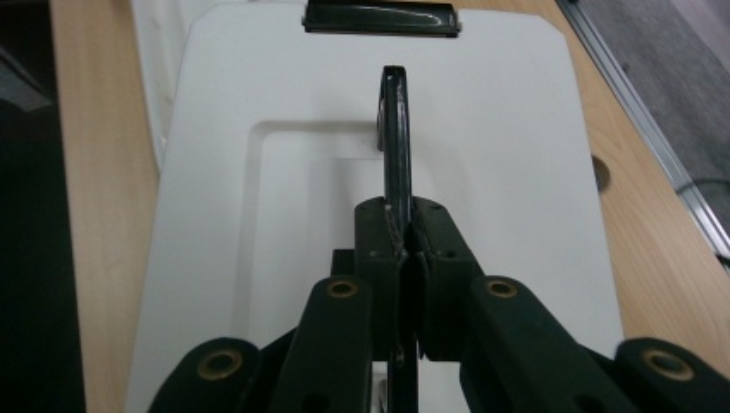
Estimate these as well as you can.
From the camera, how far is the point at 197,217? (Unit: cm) Looks like 16.7 cm.
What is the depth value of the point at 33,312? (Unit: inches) Maybe 14.1 in.
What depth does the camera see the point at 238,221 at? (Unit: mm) Around 169 mm.
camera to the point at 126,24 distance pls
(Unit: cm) Close to 42.0 cm.
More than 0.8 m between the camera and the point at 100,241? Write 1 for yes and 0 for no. 0
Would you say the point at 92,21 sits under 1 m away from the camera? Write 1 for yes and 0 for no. 1
